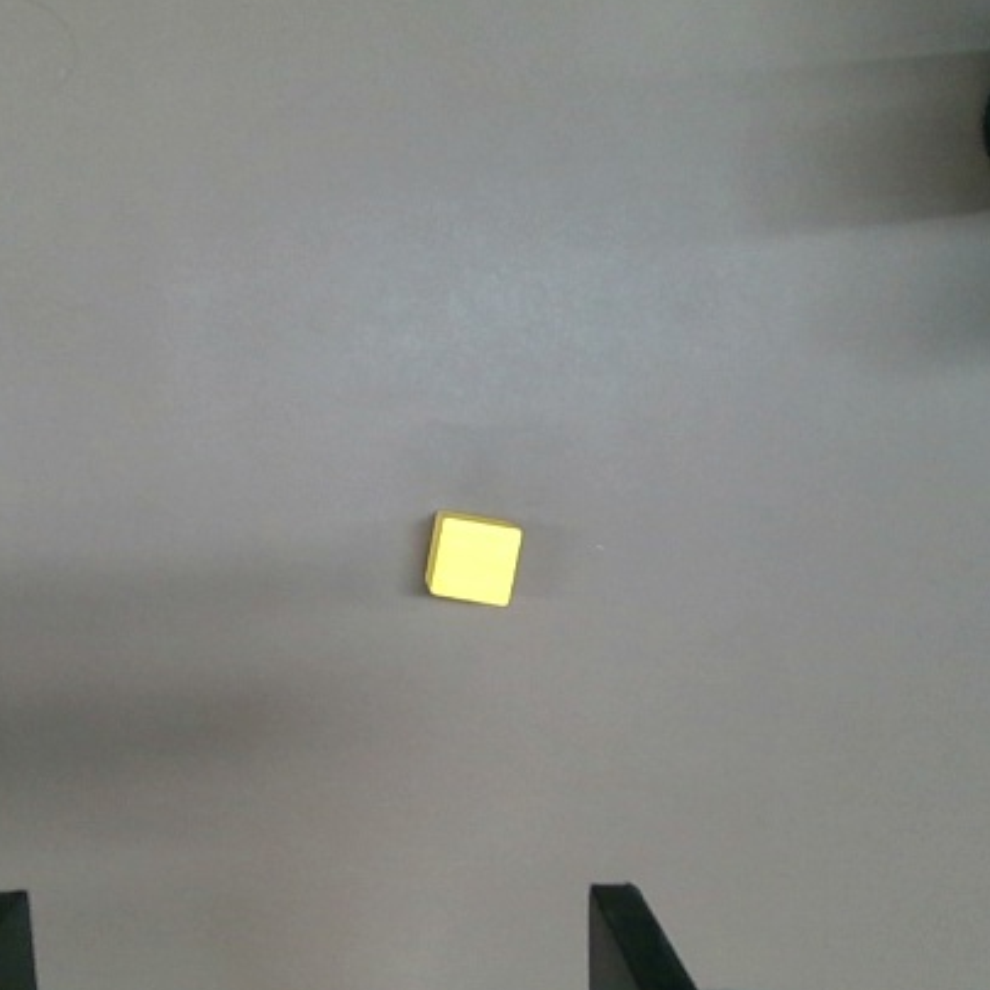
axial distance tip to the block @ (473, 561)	43.2 cm.
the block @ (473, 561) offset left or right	7.6 cm right.
